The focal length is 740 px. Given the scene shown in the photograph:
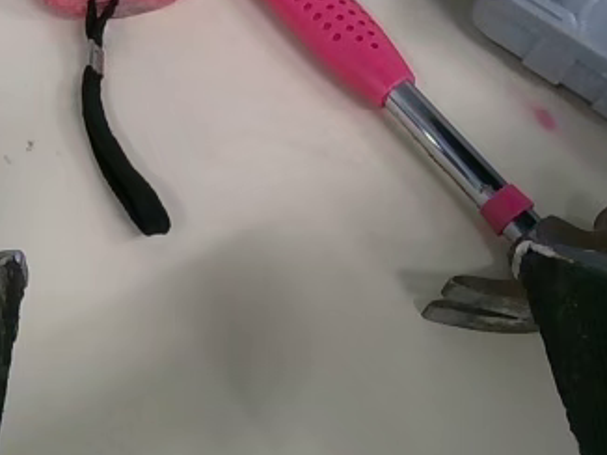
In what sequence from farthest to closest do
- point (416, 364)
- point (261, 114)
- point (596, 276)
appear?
point (261, 114) > point (416, 364) > point (596, 276)

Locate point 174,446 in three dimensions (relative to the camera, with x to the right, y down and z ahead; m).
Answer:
(-0.024, 0.041, 0.137)

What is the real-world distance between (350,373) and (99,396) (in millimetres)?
53

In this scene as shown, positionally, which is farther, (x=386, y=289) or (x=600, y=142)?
(x=600, y=142)

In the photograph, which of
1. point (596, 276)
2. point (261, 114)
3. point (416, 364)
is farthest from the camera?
point (261, 114)

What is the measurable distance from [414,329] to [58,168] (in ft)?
0.292

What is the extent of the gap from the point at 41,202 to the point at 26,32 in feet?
0.186

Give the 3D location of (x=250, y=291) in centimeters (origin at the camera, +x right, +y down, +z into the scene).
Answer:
(-1.2, 1.4, 16.1)

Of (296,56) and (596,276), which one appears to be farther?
(296,56)

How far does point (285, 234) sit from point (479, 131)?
74mm

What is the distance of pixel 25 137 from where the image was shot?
0.167 metres

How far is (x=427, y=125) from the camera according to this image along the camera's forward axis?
203 millimetres

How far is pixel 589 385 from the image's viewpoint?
3.59 inches

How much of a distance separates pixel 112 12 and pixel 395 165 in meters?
0.087

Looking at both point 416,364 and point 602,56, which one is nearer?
point 416,364

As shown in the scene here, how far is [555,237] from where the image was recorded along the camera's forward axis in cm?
19.0

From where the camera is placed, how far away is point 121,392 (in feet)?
0.457

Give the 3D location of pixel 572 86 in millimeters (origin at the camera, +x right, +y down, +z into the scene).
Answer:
(82, -43, 235)

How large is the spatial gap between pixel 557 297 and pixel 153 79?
0.125 metres

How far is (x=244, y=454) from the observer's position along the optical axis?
0.463 ft

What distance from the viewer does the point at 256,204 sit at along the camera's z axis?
176 mm

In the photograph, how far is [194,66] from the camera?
0.644 feet

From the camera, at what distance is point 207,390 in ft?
0.477
